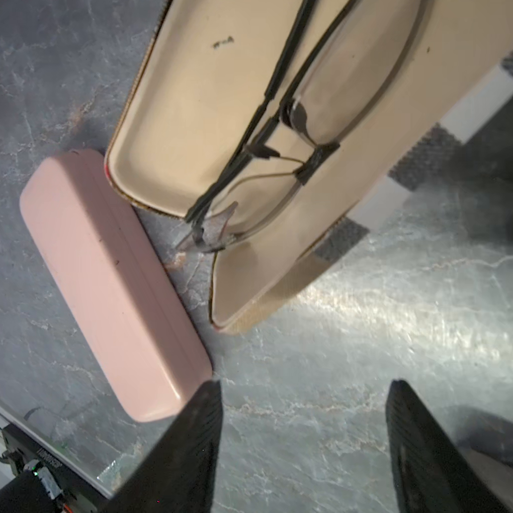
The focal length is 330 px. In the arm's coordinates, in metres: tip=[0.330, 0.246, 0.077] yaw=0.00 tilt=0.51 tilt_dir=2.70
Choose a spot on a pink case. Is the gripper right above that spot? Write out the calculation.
Pink case: pixel (111, 284)
Where the gripper would land: (367, 296)
Error right in the image ≈ -0.140 m
Error up in the image ≈ -0.012 m, after correcting for the viewing angle (in raw pixels, the point is above the landing spot)
Image right, in the arm's axes = (cos(yaw), sin(yaw)) = (cos(0.00), sin(0.00)) = (1.000, 0.000)
Image up, in the arm's axes = (-sin(yaw), cos(yaw)) = (0.000, 1.000)
Move = error right × image right + error up × image up = -0.140 × (1.000, 0.000) + (-0.012) × (0.000, 1.000) = (-0.140, -0.012) m
Target = tip + move = (0.330, 0.246) + (-0.140, -0.012) = (0.190, 0.234) m
Distance to move = √((-0.140)² + (-0.012)²) = 0.141 m
Lined up (within 0.02 m)? 0.141 ≥ 0.02, so no
